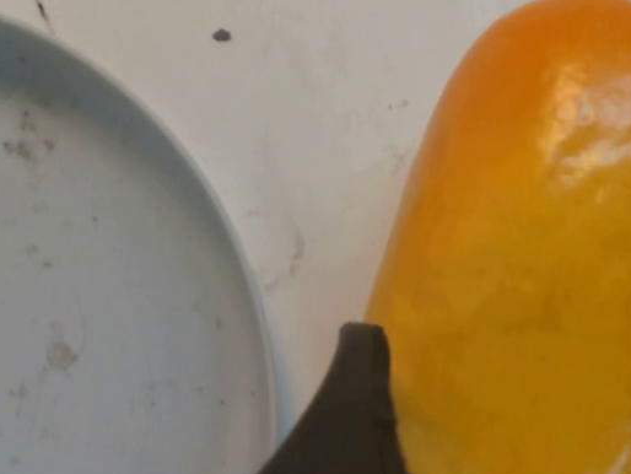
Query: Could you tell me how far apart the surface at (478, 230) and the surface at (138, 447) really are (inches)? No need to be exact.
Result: About 4 inches.
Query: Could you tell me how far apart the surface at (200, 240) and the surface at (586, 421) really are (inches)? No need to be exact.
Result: About 3 inches.
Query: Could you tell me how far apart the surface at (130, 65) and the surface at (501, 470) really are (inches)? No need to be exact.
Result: About 4 inches.
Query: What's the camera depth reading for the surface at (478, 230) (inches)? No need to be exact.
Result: About 4 inches.
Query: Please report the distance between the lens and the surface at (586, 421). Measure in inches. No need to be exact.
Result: About 4 inches.
